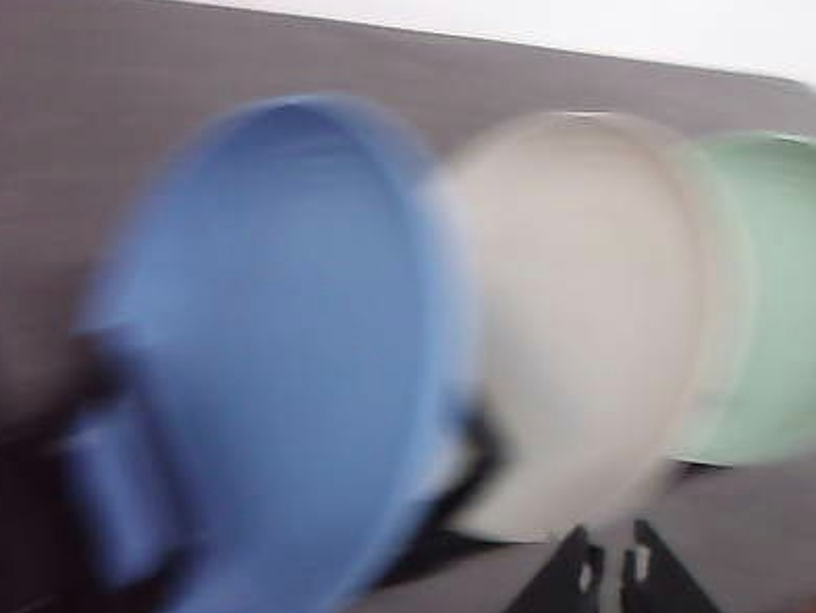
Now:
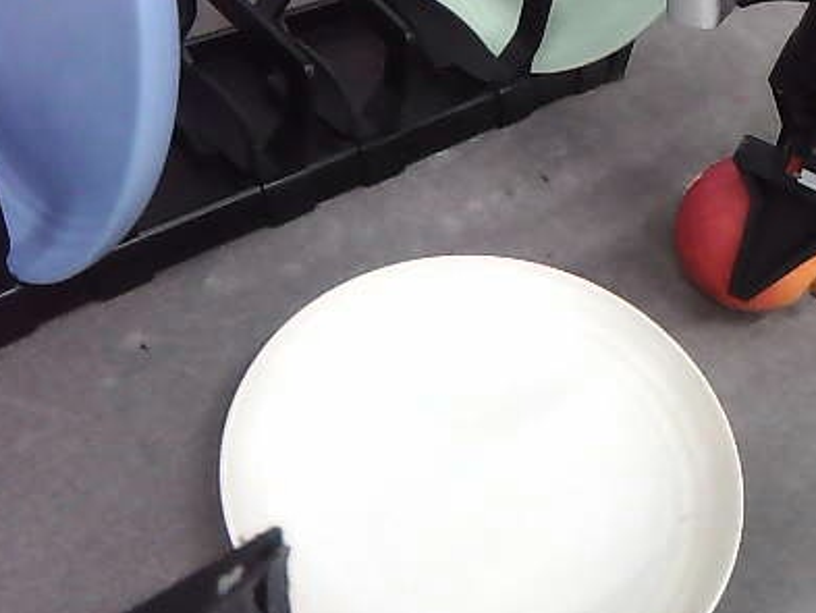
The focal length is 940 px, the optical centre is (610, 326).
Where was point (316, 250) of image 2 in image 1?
out of view
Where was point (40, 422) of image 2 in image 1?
out of view
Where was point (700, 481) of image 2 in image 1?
out of view
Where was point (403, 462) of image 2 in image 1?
out of view
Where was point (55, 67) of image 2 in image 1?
[270, 418]
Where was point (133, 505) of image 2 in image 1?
out of view
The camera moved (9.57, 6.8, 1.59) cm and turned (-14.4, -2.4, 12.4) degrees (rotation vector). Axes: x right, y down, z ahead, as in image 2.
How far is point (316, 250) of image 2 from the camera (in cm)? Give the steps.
Same point in image 1: out of view, so can't triangulate
Estimated depth ~ 44.3 cm
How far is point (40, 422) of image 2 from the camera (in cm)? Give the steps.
Same point in image 1: out of view, so can't triangulate
Estimated depth ~ 36.0 cm
